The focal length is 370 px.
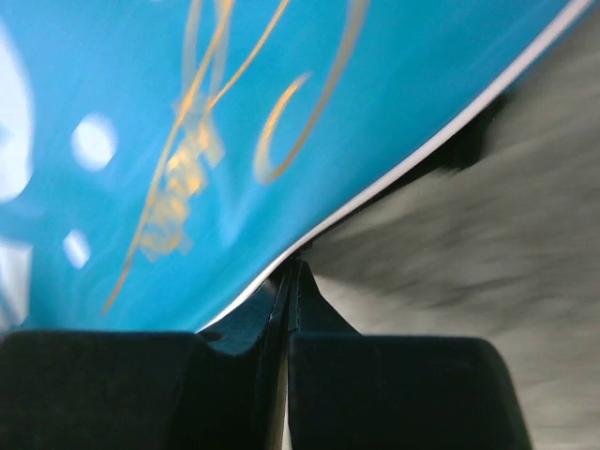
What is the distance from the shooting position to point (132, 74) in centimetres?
14.5

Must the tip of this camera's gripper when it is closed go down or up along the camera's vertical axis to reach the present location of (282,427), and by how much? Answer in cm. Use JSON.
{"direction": "down", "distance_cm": 2.9}

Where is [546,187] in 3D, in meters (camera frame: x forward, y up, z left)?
(0.112, 0.011, -0.073)

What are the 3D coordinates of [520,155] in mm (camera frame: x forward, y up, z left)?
(112, 21, -65)

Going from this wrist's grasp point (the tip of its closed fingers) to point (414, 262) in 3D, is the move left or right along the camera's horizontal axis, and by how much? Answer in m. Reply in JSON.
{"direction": "right", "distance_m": 0.045}

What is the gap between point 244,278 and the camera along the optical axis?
0.521ft

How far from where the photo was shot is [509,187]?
0.116m

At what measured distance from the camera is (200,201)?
0.508 ft

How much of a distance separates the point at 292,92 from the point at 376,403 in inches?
4.39

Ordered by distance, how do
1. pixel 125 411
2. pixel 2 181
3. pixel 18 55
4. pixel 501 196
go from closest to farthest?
pixel 125 411, pixel 501 196, pixel 18 55, pixel 2 181

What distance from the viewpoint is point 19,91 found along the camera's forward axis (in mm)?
169

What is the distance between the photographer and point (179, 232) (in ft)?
0.542

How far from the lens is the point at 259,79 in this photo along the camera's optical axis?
4.99 inches

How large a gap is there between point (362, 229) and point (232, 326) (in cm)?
7.2

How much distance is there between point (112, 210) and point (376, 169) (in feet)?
0.419

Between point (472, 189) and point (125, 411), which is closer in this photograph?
point (125, 411)

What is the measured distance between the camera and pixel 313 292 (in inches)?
4.15

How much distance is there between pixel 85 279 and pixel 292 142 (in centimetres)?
14.7

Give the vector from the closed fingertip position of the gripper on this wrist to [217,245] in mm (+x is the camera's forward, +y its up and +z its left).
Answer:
(10, 9, 34)

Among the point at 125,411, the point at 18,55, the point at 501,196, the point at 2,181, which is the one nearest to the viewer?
the point at 125,411

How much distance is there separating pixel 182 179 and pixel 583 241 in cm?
14.6

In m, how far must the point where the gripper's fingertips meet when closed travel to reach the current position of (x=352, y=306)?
0.029

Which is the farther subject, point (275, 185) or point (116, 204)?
point (116, 204)

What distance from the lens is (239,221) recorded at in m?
0.150

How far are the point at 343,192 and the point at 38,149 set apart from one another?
155 millimetres

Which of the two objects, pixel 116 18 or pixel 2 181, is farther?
pixel 2 181

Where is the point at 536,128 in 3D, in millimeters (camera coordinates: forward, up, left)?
(108, 28, -68)
